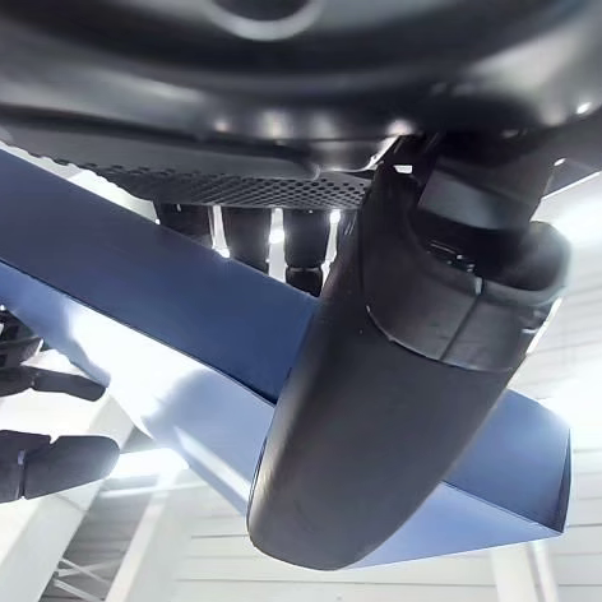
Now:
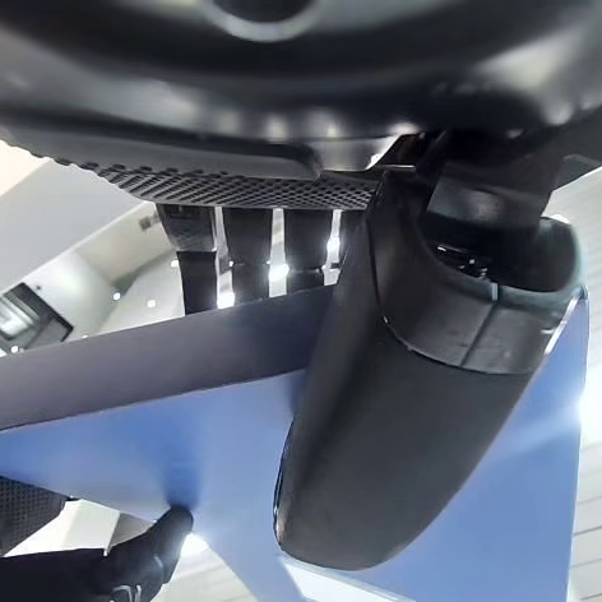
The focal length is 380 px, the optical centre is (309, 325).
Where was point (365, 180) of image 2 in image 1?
on the gripper
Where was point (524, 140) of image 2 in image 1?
on the gripper
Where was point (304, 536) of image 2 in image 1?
on the gripper
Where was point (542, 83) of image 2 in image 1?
on the gripper
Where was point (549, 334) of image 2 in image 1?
on the gripper
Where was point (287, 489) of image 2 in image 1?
on the gripper
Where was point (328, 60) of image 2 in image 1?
on the gripper
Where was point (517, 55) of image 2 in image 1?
on the gripper
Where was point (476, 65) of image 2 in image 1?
on the gripper
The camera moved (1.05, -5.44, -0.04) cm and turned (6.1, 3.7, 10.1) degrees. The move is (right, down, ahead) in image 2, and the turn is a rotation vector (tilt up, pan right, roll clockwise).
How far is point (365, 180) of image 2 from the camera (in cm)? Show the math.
In image 1: it moves with the camera, so can't triangulate
Depth by eye ≈ 8.7 cm
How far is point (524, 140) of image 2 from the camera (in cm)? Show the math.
In image 1: it moves with the camera, so can't triangulate
Depth by eye ≈ 5.0 cm
